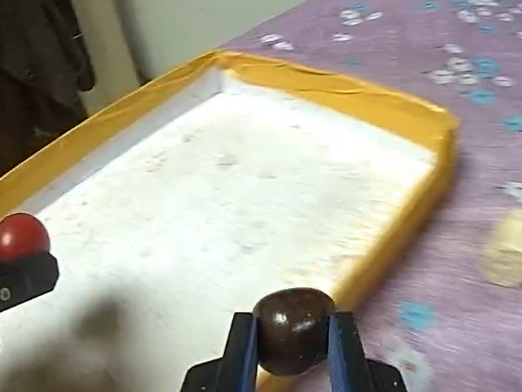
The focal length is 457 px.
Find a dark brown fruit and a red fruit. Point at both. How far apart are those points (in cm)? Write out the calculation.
Dark brown fruit: pixel (293, 330), depth ≈ 11.3 cm
Red fruit: pixel (21, 238), depth ≈ 17.5 cm
Difference across the image ≈ 12.0 cm
Depth difference = 17.5 - 11.3 = 6.2 cm
Straight-line distance = √(difference across the image² + depth difference²) = √(12.0² + 6.2²) = 13.5 cm
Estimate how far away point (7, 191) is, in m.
0.266
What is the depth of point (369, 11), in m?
0.524
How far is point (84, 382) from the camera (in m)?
0.196
